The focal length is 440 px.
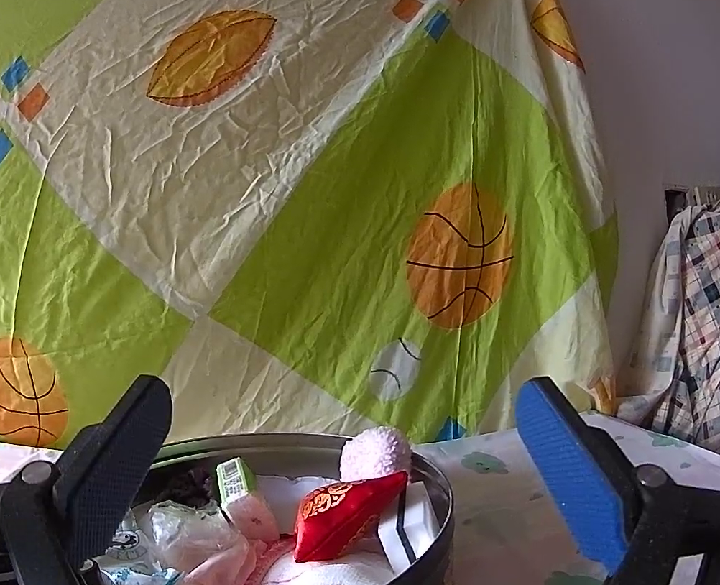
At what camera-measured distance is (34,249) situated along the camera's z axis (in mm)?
396

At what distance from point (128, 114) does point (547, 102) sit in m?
0.512

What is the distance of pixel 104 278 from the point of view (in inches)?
16.40

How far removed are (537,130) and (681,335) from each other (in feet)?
1.163

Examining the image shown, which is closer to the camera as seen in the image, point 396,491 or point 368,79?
point 396,491

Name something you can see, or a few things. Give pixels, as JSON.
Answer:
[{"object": "cookie tin", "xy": [431, 486]}]

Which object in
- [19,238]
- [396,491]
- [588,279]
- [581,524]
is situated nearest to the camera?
[581,524]

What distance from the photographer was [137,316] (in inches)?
16.94

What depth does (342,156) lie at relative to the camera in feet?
1.507

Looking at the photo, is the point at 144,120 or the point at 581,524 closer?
the point at 581,524

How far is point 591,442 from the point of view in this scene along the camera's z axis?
79 millimetres

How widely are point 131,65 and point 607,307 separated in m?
0.662

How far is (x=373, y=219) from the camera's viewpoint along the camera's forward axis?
1.620 feet

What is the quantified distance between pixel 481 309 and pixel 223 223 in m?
0.307

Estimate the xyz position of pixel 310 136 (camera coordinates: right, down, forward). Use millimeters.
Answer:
(-53, -167, 454)

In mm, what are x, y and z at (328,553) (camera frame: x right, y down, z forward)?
(-16, 150, 221)

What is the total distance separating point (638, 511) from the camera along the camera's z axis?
0.197ft

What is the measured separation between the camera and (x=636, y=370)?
1.758 ft
